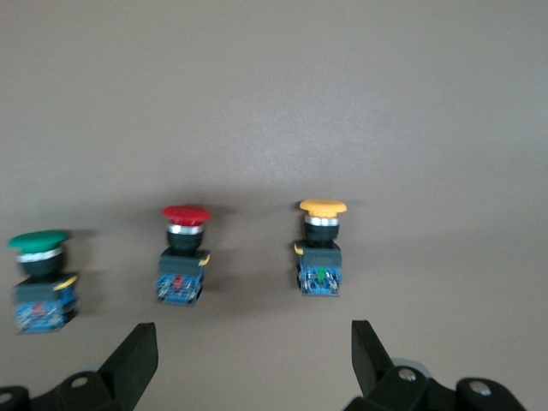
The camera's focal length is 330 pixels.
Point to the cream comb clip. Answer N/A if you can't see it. N/A
What about the yellow button at x=319, y=253, within 170 mm of the jaw tips? Return a boolean. Answer N/A if you can't see it. True
